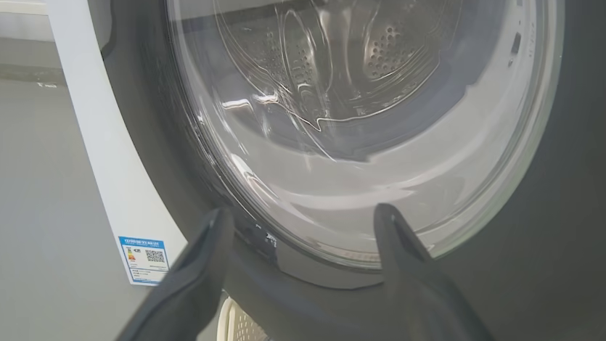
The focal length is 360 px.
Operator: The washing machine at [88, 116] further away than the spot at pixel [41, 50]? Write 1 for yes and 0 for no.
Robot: 0
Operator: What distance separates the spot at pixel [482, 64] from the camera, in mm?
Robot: 362
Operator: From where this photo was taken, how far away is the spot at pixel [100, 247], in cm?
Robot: 65.9
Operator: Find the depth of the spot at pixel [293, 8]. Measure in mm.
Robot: 357
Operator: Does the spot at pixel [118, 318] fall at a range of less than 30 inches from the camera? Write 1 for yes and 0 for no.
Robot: 1
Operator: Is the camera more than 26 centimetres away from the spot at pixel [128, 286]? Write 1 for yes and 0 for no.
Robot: 1
